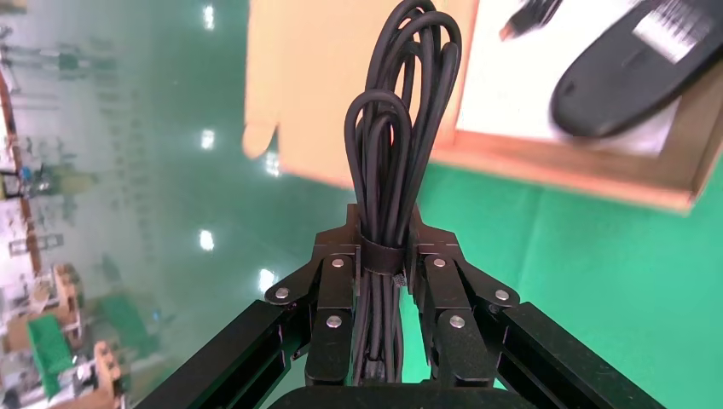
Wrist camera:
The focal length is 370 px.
**Question:** As seen in the photo, which lies farther from the camera: point (528, 250) or point (348, 95)?
**Answer:** point (348, 95)

**Question:** is point (471, 224) further away than 60 centimeters from cam
True or false?
**Answer:** false

**Question:** Find the depth of point (521, 347). In centimetres, please.
**Answer:** 10 centimeters

